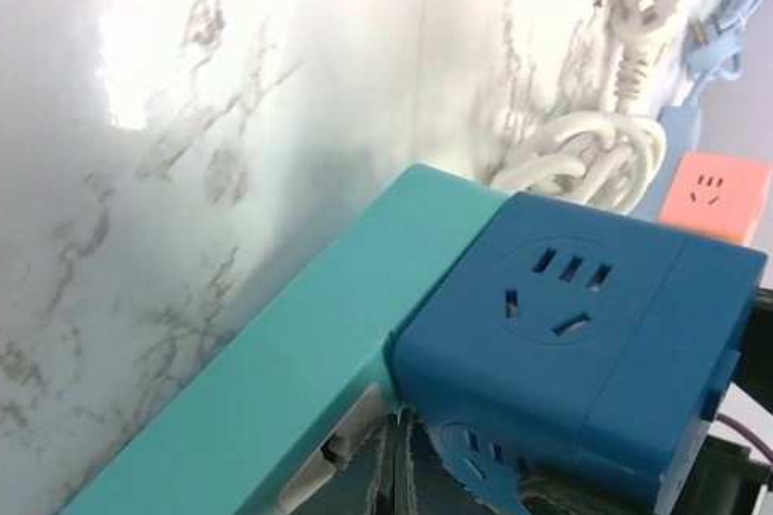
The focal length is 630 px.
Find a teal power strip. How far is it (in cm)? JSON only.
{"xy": [262, 398], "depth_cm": 13.3}
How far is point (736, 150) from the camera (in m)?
0.653
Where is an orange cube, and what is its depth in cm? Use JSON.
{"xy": [711, 198], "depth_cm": 43.6}
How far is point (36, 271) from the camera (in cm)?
11.0
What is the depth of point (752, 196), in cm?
42.5
